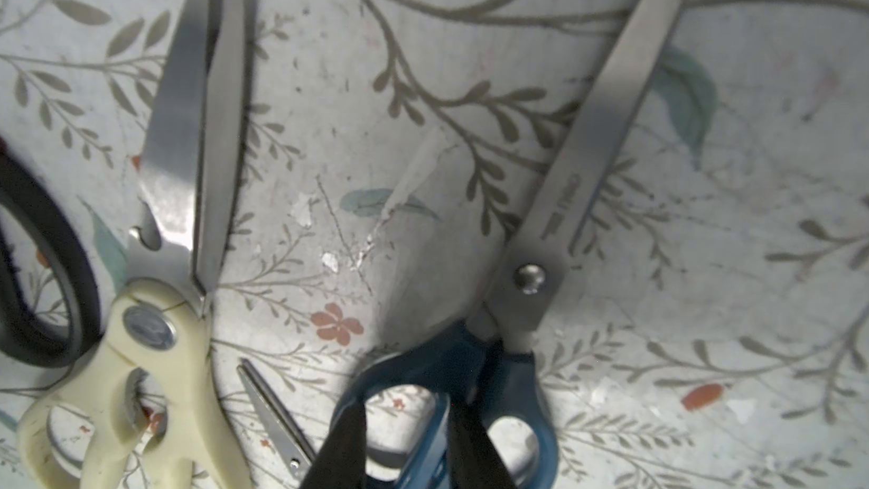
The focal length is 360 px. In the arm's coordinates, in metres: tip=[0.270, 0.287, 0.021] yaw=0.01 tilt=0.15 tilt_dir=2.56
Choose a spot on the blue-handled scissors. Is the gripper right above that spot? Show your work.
Blue-handled scissors: pixel (474, 365)
Spot straight below the gripper: (419, 378)
Offset right in the picture ≈ 0.016 m
Offset up in the picture ≈ 0.014 m
Picture right, in the arm's axes = (cos(yaw), sin(yaw)) = (cos(0.01), sin(0.01)) = (1.000, 0.010)
Picture up, in the arm's axes = (-sin(yaw), cos(yaw)) = (-0.010, 1.000)
Move = offset right · picture right + offset up · picture up = 0.016 · (1.000, 0.010) + 0.014 · (-0.010, 1.000) = (0.016, 0.014) m
Target = tip + move = (0.270, 0.287) + (0.016, 0.014) = (0.286, 0.301) m
Length of the move = √(0.016² + 0.014²) = 0.021 m
Lined up (within 0.02 m)? 0.021 ≥ 0.02, so no
